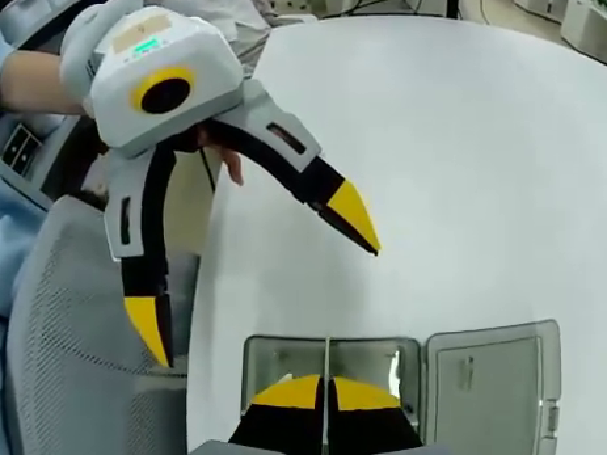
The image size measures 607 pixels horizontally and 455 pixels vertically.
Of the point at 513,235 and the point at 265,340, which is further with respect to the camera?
the point at 513,235

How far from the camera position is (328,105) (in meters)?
0.330

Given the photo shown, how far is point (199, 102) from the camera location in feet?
0.383

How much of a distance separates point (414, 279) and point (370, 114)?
203 mm

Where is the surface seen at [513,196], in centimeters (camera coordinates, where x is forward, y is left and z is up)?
(22.0, -20.8, 3.7)

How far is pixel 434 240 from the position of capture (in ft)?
0.723

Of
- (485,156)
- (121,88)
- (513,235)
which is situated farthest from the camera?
(485,156)

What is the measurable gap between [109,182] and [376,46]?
1.461 ft

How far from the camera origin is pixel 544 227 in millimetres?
197

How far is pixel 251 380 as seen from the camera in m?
0.162

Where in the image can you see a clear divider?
(325, 374)

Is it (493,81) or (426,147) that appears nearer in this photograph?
(426,147)

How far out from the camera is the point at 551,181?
0.215m

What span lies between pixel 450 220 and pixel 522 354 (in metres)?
0.133

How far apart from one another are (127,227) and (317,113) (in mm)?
265

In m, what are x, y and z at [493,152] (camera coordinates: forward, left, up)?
(0.247, -0.206, 0.089)

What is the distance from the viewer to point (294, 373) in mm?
159

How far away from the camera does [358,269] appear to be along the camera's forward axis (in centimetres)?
22.5
